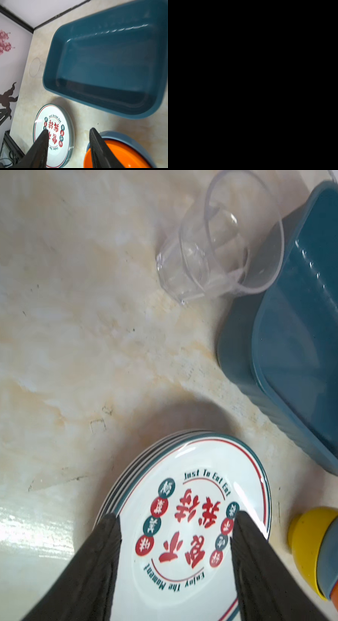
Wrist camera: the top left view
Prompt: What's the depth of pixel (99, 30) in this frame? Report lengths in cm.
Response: 32.8cm.

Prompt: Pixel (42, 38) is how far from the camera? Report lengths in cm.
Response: 55.8cm.

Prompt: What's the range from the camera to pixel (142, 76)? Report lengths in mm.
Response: 258mm.

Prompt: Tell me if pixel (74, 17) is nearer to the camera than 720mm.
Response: Yep.

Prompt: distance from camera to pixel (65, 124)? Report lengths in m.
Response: 0.325m.

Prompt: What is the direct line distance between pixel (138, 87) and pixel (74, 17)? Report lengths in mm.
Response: 388mm.

